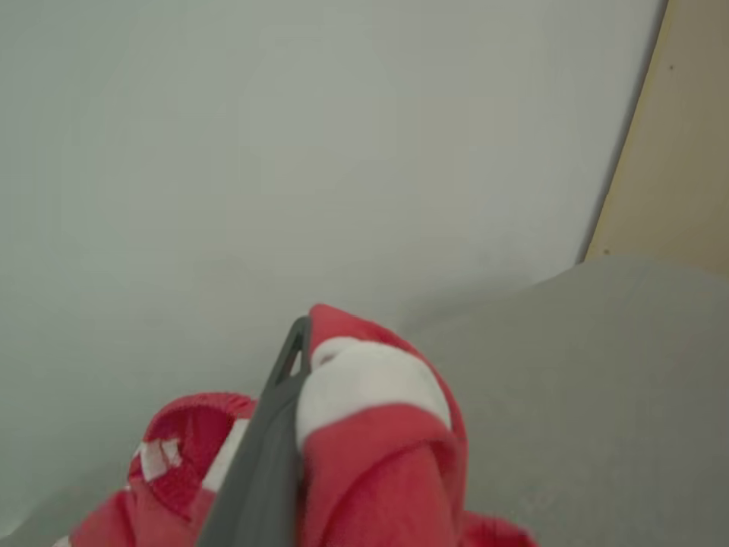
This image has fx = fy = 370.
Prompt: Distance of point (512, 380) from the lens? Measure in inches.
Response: 12.8 in

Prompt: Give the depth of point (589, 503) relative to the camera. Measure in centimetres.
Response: 22.0 cm

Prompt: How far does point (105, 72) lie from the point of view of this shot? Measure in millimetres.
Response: 338 mm

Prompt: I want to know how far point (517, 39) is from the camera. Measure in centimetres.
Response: 61.4 cm

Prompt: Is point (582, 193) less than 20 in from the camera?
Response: no

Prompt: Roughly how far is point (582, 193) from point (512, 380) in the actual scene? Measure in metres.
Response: 0.739 m

